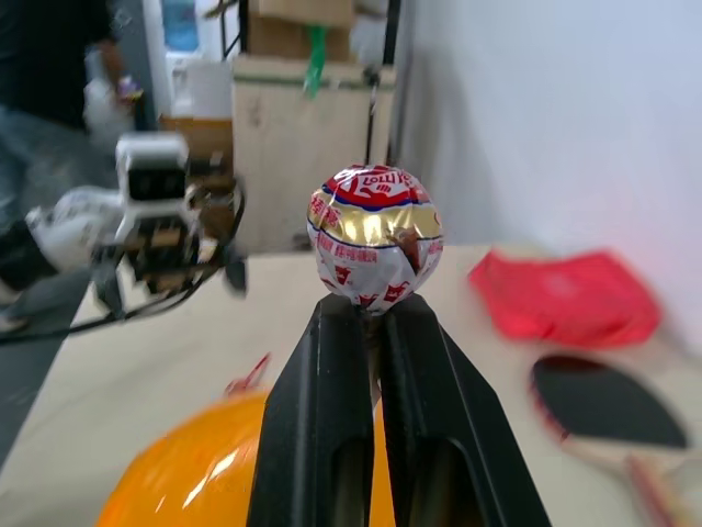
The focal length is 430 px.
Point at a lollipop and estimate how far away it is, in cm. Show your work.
Position in the image: (375, 253)
Edges: (332, 177), (413, 292)
Size in pixels = sqrt((413 - 332)^2 + (292 - 177)^2) = 141 px
Physical size ≈ 2.7 cm
Depth = focal length * physical size / size in pixels = 430 * 2.7 / 141 = 8.2 cm
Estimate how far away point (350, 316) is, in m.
0.078
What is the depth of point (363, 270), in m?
0.077
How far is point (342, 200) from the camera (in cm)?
8.0
